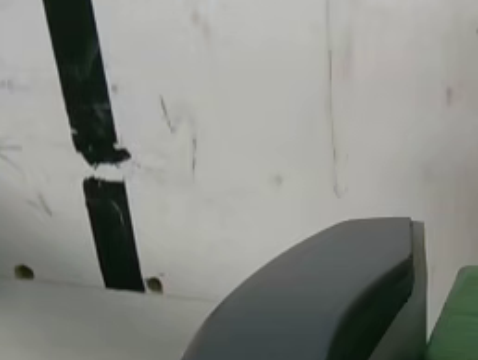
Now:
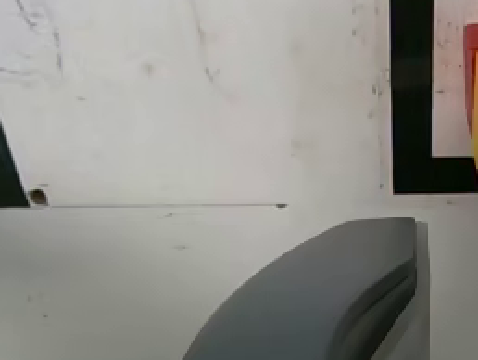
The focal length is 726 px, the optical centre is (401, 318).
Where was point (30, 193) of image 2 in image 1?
[147, 280]
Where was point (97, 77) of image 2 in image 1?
[227, 181]
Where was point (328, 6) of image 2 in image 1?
[469, 140]
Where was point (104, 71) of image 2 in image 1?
[235, 177]
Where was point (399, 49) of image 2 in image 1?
out of view
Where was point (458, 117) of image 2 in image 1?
out of view
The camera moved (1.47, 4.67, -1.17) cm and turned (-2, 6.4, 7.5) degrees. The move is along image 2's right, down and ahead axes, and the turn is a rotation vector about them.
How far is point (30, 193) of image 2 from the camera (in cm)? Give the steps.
Match in image 1: (147, 280)
Lens distortion: small
Without the rotation = (147, 280) rotated by (2, -6.4, -7.5) degrees = (47, 293)
Disparity in y = 293 - 193 = 100 px
Pixels from centre = 293 - 318 = -25 px
Depth = (focal length × move down - pixels from centre × move ahead) / disparity = (726 × 4.67 - (-25) × (-1.17)) / 100 = (3390.42 - 29.25) / 100 = 3361.17 / 100 = 33.6 cm
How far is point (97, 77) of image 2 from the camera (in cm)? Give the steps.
Match in image 1: (227, 181)
Lens distortion: small
Without the rotation = (227, 181) rotated by (2, -6.4, -7.5) degrees = (118, 180)
Disparity in y = 180 - 77 = 103 px
Pixels from centre = 180 - 318 = -138 px
Depth = (focal length × move down - pixels from centre × move ahead) / disparity = (726 × 4.67 - (-138) × (-1.17)) / 103 = (3390.42 - 161.46) / 103 = 3228.96 / 103 = 31.3 cm
